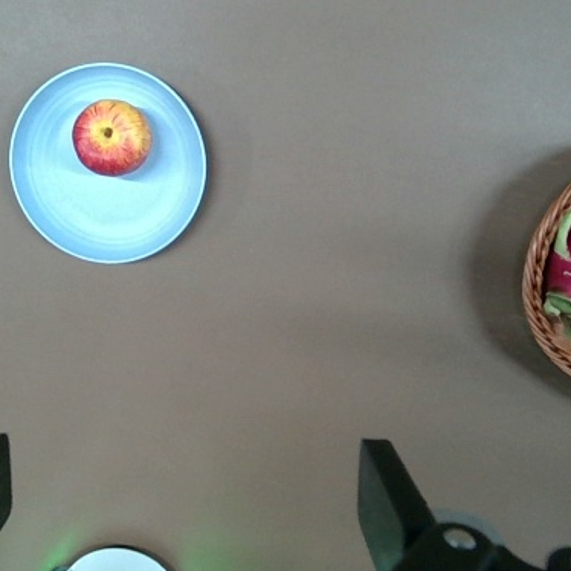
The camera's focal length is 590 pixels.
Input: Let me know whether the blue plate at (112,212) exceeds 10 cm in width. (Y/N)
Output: Y
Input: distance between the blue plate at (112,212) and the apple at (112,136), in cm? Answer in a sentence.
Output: Measured point to point, the blue plate at (112,212) and the apple at (112,136) are 9.5 cm apart.
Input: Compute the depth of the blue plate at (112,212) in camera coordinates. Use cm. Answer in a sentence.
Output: The picture puts the blue plate at (112,212) at a depth of 60.9 cm.
